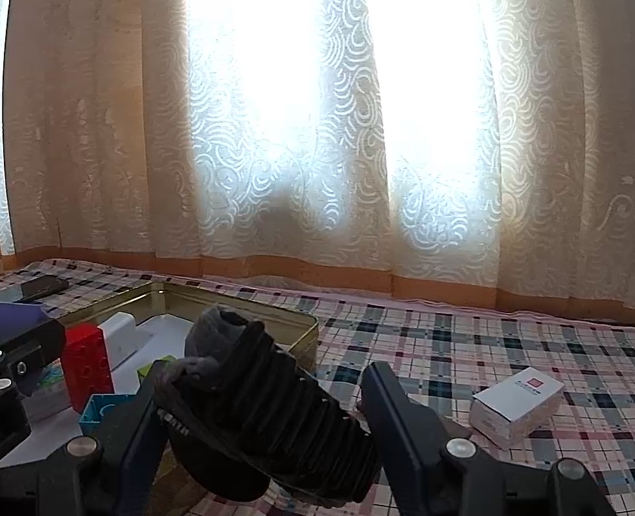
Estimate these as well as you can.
By my estimate, the black ribbed bellows at column 295, row 417 are 8.7 cm from the camera.
Looking through the camera, pixel column 117, row 15 is about 47.9 cm away.
Relative to the camera, pixel column 239, row 351 sits at a depth of 8.1 cm.
From where the picture was taken, pixel column 360, row 271 is about 52.5 cm away.
Pixel column 311, row 347 appears at a camera distance of 31.2 cm.
